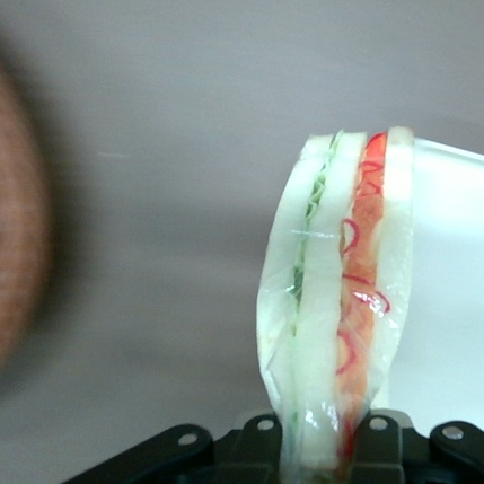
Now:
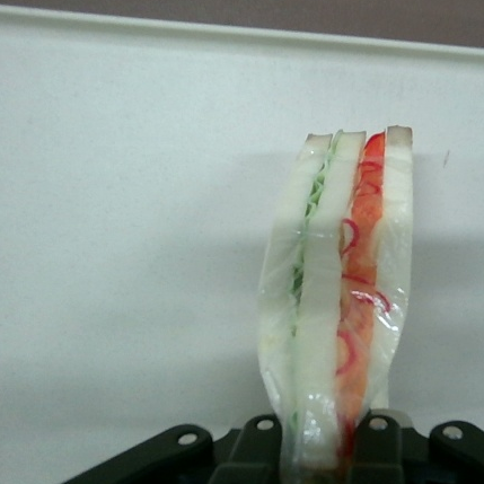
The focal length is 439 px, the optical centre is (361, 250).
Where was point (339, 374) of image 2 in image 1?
moved
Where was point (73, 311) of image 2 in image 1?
[416, 353]
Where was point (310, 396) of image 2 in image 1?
moved
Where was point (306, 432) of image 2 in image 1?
moved
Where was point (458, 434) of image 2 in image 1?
on the gripper
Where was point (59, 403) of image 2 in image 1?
hidden
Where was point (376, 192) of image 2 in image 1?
moved
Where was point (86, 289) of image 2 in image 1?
[430, 340]
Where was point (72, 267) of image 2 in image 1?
[426, 323]
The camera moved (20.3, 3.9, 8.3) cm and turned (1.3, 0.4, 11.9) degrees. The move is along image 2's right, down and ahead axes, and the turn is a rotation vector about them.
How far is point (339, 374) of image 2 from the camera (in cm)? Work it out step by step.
Same point in image 1: it moved, so can't triangulate
Estimated depth ~ 12.2 cm
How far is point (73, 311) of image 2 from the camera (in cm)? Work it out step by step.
Same point in image 1: (416, 353)
Lens distortion: small
With the camera's turn undone = (416, 353) rotated by (-1.3, -0.4, -11.9) degrees = (434, 350)
Disparity in x = 434 - 73 = 361 px
Pixels from centre = 434 - 361 = 73 px
Depth = (focal length * move right - pixels from centre * move ahead) / disparity = (439 * 20.3 - 73 * 8.3) / 361 = (8911.7 - 605.9) / 361 = 8305.8 / 361 = 23.0 cm
